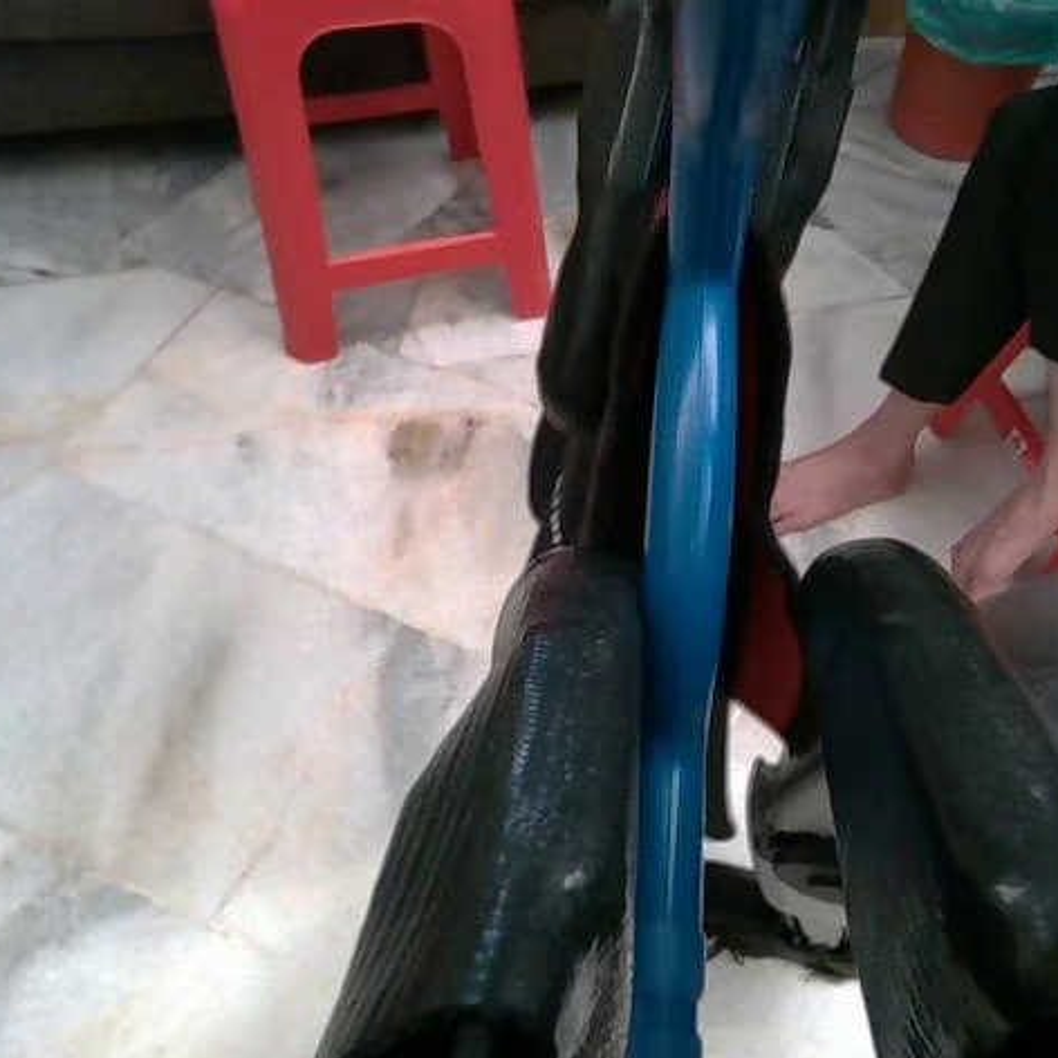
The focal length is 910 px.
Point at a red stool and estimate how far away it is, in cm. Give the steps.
Location: (471, 43)
Opposite edges: (252, 183), (530, 136)
Span in pixels = √((530 − 252)² + (183 − 136)²) = 282 px
True span ≈ 30.1 cm
Distance from the camera = focal length × true span / span in pixels = 910 × 30.1 / 282 = 97.1 cm
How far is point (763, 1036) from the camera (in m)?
0.736
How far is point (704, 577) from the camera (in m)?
0.095
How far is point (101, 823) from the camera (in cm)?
78.8
